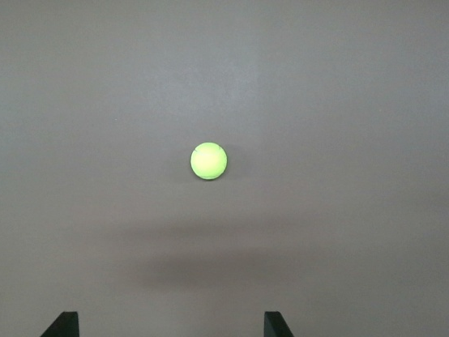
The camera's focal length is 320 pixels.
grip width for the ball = 6.7 cm.
